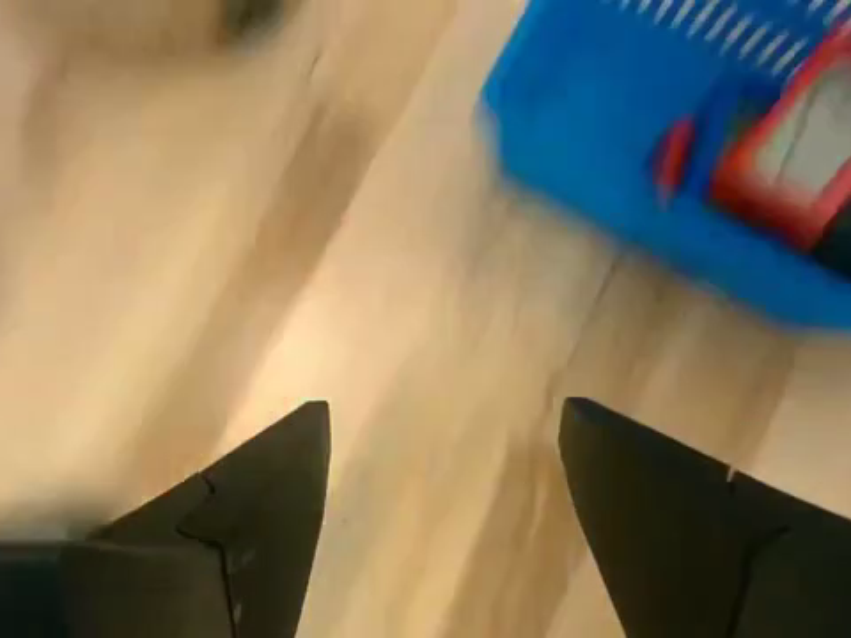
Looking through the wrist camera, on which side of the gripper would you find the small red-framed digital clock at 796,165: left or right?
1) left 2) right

2)

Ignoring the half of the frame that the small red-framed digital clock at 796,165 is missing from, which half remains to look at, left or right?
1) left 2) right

2)

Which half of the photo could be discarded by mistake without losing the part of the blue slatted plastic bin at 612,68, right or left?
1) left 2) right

1)

